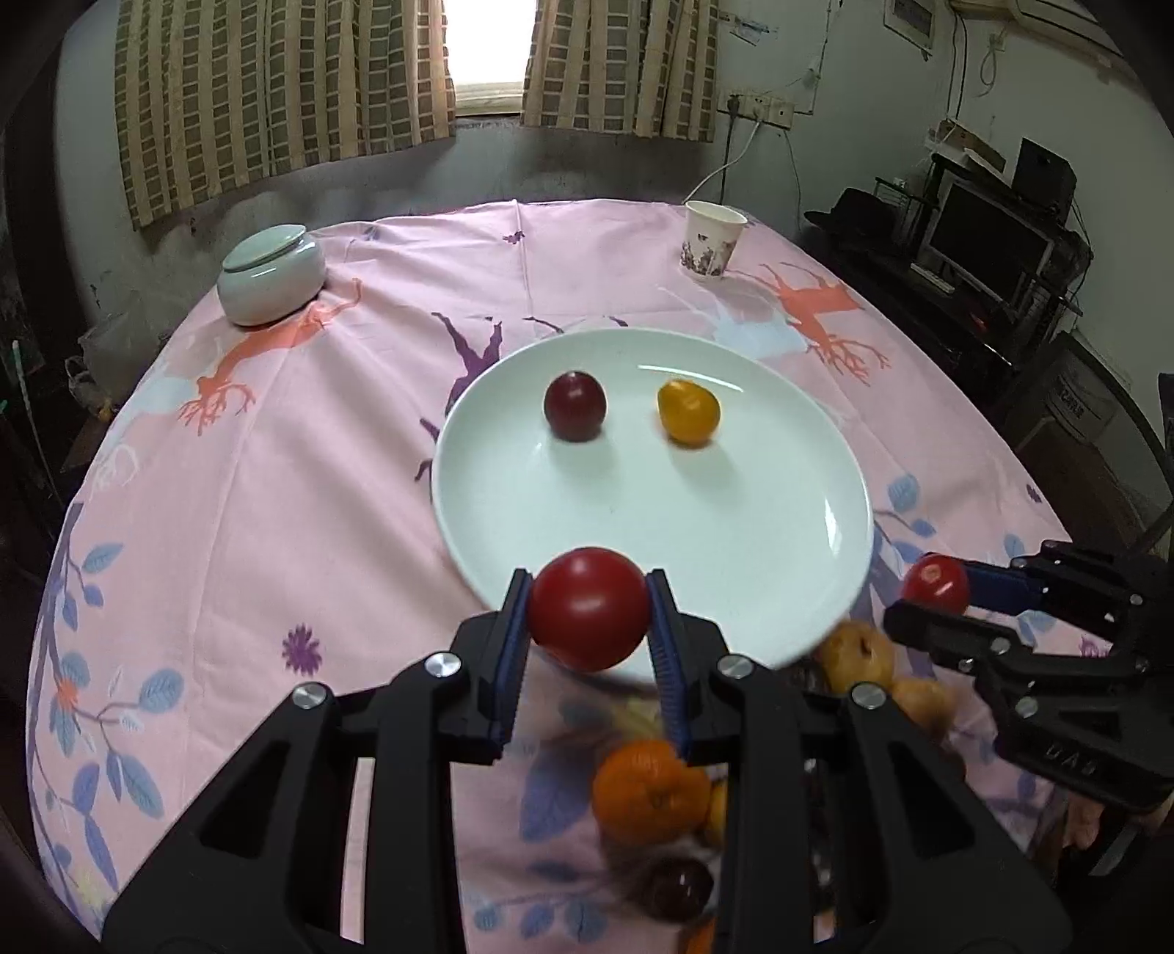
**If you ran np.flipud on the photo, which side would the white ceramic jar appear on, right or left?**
left

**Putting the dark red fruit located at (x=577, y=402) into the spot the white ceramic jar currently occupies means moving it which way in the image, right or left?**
left

